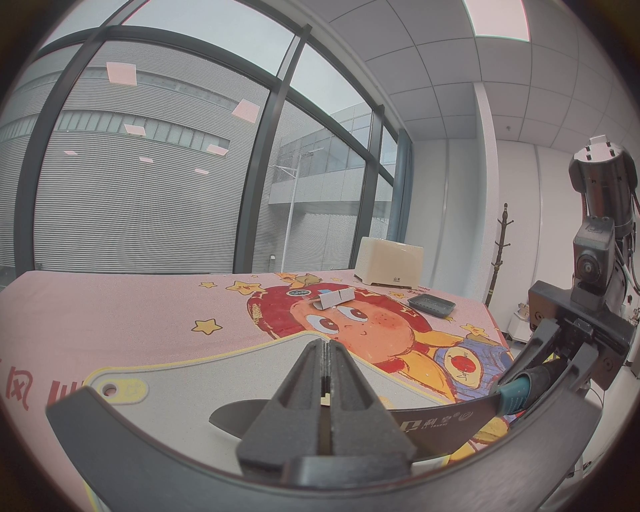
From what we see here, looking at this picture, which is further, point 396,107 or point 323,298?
point 396,107

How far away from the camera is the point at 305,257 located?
5.213ft

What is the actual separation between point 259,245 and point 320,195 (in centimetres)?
75.6

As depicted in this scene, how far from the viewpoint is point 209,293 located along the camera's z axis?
0.280 meters

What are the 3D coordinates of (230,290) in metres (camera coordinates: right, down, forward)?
(-0.176, 0.070, 0.317)

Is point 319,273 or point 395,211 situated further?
point 395,211

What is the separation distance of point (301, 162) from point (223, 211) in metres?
0.749

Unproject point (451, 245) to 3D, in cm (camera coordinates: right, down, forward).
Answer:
(196.9, -13.8, 221.5)

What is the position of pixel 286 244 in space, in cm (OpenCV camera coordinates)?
(-26.9, -8.6, 140.4)

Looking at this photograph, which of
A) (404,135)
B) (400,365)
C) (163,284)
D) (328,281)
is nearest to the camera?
(400,365)

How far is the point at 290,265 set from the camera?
1473 mm

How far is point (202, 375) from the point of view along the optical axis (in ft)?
0.367

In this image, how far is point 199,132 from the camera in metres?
0.790

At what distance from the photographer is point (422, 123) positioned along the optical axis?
6.662 feet

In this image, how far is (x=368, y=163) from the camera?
6.788 ft

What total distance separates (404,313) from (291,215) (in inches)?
47.31

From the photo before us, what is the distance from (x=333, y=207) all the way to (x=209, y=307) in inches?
64.43

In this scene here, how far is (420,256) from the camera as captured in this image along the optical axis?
583 mm

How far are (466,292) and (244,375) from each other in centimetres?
292.9

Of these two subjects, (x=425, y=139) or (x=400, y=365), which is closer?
(x=400, y=365)

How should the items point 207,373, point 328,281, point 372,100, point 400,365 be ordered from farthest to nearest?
1. point 372,100
2. point 328,281
3. point 400,365
4. point 207,373

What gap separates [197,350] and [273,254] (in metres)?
1.211

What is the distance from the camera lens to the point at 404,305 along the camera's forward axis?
0.404m
